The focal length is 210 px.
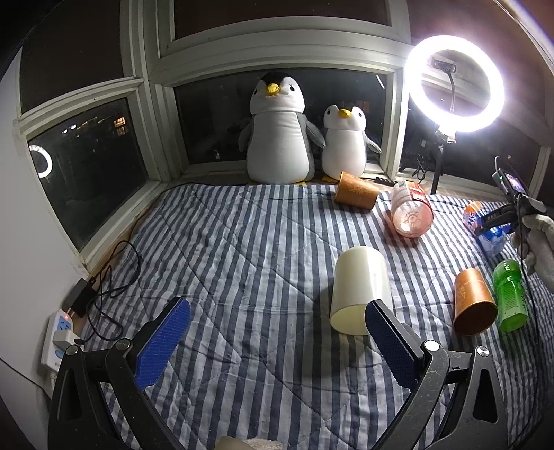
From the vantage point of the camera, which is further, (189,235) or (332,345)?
(189,235)

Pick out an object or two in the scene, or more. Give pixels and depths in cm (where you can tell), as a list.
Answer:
- cream cup [360, 279]: 21.9 cm
- power strip [56, 332]
- ring light [453, 83]
- green bottle [510, 294]
- striped quilt [242, 259]: 34.4 cm
- red-labelled jar [410, 210]: 32.8 cm

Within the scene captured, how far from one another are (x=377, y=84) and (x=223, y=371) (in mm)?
708

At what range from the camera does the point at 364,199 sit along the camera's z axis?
0.402 metres

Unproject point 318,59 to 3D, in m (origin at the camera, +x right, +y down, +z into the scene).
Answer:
(0.100, -0.435, 0.386)

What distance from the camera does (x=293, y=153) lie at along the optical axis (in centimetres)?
47.5

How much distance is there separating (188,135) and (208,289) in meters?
0.557

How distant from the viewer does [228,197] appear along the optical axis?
483 millimetres

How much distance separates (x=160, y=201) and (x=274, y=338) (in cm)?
46.3

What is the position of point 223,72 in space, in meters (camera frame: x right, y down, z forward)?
(-0.152, -0.455, 0.451)

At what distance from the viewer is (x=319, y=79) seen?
45.8 cm

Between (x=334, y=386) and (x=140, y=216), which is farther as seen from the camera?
(x=140, y=216)

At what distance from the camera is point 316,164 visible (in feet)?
1.795

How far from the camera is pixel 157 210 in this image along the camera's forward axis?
1.579 ft

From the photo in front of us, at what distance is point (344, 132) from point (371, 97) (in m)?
0.177

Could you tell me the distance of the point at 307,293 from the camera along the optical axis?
11.38 inches

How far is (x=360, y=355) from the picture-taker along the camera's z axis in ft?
0.695

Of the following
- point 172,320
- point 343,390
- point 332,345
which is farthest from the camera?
point 332,345
